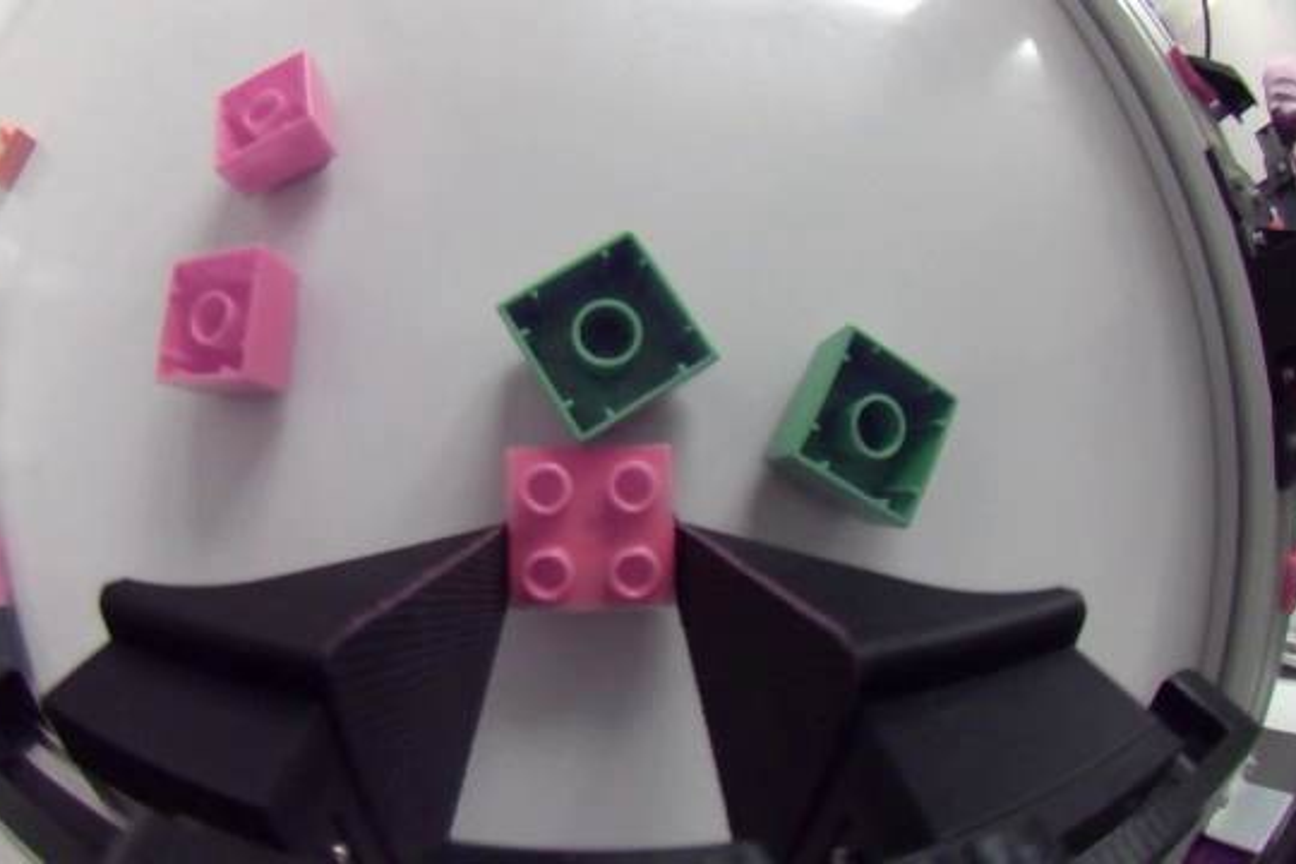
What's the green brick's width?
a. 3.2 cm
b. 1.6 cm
a
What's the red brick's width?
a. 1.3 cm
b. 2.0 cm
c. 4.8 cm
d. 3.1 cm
d
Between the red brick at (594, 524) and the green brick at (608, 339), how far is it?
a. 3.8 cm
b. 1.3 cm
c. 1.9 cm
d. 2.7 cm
a
